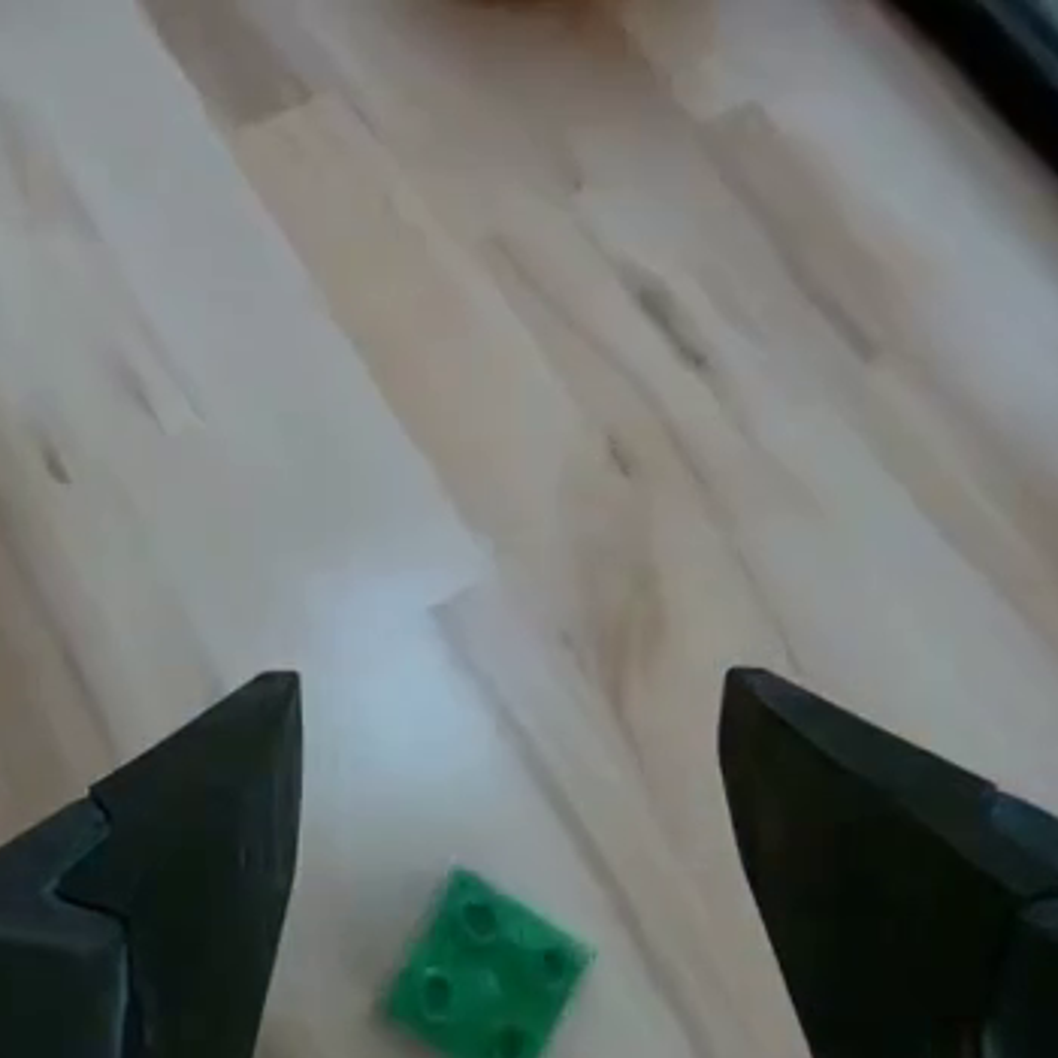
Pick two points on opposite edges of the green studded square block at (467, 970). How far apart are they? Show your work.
True size ≈ 3.3 cm
Endpoints: (411, 940), (560, 1020)
Size in the image = sqrt((560 - 411)^2 + (1020 - 940)^2) = 169 px
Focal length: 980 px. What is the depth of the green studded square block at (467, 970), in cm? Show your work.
Depth = focal length * true size / size in the image = 980 * 3.3 / 169 = 19.1 cm
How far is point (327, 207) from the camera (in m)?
0.272
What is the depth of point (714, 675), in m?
0.237
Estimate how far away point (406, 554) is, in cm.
23.9
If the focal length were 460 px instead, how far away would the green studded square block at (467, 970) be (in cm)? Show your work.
Depth = focal length * true size / size in the image = 460 * 3.3 / 169 = 9.0 cm
